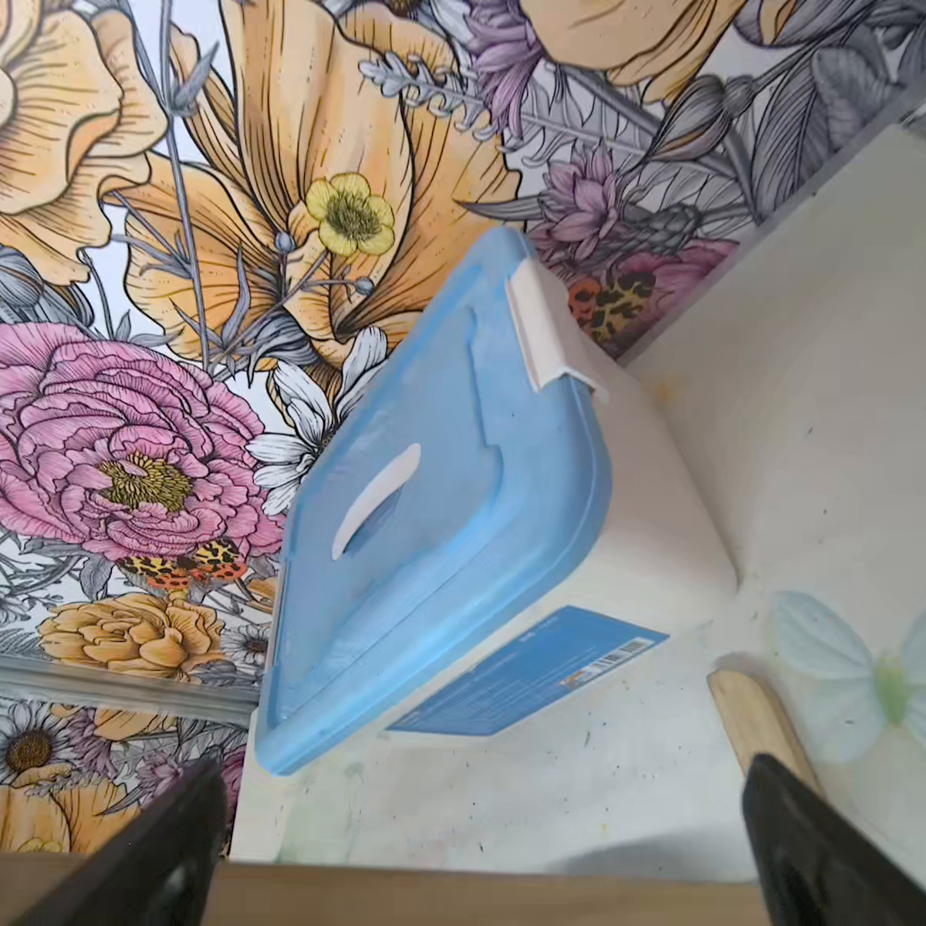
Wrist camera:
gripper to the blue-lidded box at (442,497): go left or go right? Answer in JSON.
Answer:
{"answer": "left"}
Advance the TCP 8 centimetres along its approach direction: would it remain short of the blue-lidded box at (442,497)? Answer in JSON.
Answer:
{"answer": true}
